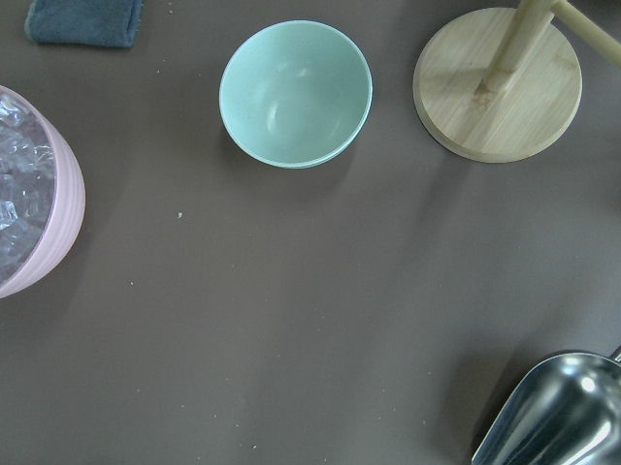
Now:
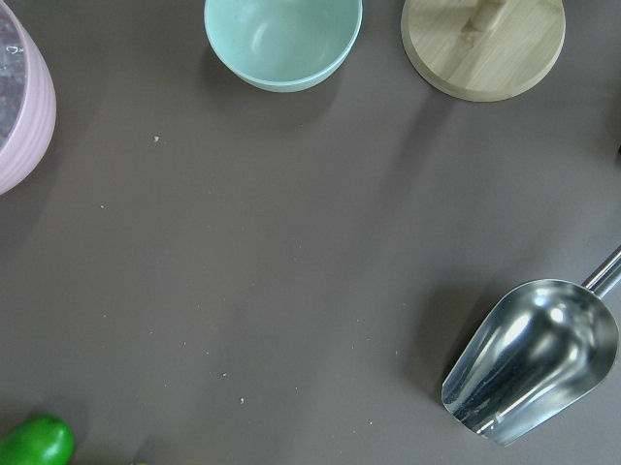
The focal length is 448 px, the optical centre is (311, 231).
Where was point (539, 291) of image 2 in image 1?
[567, 361]
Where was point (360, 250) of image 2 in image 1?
[383, 318]
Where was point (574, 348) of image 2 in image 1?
[608, 419]
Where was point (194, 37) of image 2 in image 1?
[212, 113]
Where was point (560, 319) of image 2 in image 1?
[591, 388]
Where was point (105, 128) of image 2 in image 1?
[131, 206]
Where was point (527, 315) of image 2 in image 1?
[557, 384]
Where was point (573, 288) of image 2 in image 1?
[602, 360]
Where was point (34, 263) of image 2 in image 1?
[70, 340]
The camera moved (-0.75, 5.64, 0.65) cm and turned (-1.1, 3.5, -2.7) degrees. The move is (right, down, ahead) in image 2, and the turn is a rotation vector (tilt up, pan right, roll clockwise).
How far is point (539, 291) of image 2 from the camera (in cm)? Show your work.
In image 1: (567, 361)
Lens distortion: small
With the camera's turn undone = (567, 361) rotated by (1.1, -3.5, 2.7) degrees = (525, 359)
Disparity in y = 359 - 291 = 68 px
Pixels from centre = 359 - 231 = 128 px
Depth = (focal length * move down - pixels from centre * move ahead) / disparity = (448 * 5.64 - 128 * 0.65) / 68 = (2526.72 - 83.2) / 68 = 2443.52 / 68 = 35.9 cm
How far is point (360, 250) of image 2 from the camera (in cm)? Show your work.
In image 1: (383, 318)
Lens distortion: small
With the camera's turn undone = (383, 318) rotated by (1.1, -3.5, 2.7) degrees = (351, 311)
Disparity in y = 311 - 250 = 61 px
Pixels from centre = 311 - 231 = 80 px
Depth = (focal length * move down - pixels from centre * move ahead) / disparity = (448 * 5.64 - 80 * 0.65) / 61 = (2526.72 - 52) / 61 = 2474.72 / 61 = 40.6 cm
